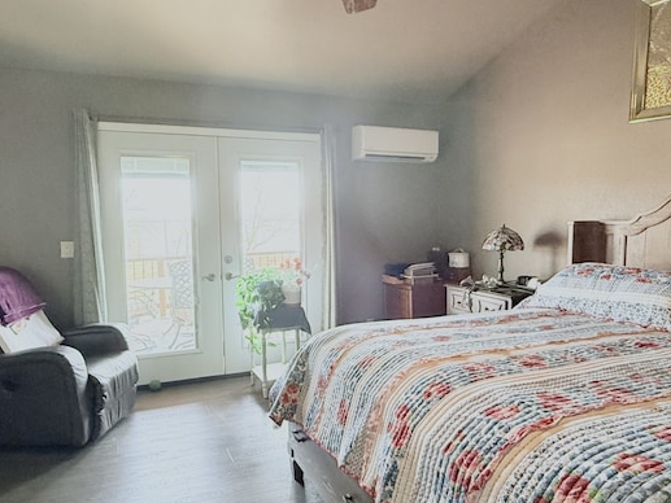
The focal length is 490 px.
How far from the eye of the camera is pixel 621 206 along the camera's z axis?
3.05m

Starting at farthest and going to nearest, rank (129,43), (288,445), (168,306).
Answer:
(168,306)
(129,43)
(288,445)

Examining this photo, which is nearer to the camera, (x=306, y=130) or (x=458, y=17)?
(x=458, y=17)

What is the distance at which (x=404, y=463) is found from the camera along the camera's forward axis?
55.0 inches

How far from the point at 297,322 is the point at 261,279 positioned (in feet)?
1.33

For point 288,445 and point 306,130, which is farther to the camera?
point 306,130

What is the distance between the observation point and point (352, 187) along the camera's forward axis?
14.1 feet

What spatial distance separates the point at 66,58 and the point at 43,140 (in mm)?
583

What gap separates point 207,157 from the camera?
380 centimetres

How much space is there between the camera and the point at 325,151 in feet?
13.4

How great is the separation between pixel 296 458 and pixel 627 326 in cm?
168

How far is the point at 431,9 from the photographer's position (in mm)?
3310

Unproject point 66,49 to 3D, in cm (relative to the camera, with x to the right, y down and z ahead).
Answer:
(-176, -132, 322)

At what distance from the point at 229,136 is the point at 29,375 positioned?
2151 millimetres

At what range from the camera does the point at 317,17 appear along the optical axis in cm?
323

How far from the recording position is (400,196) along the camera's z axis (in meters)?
4.48

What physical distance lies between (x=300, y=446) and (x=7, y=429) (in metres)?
1.71

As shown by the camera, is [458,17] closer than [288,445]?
No

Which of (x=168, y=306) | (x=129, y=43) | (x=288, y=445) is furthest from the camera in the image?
(x=168, y=306)

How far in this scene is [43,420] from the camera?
106 inches

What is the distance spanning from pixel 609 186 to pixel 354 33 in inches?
78.0

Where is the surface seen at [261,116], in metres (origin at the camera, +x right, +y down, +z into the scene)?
(-0.60, -1.10, 3.97)

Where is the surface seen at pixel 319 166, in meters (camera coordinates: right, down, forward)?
(-0.13, -0.71, 4.12)
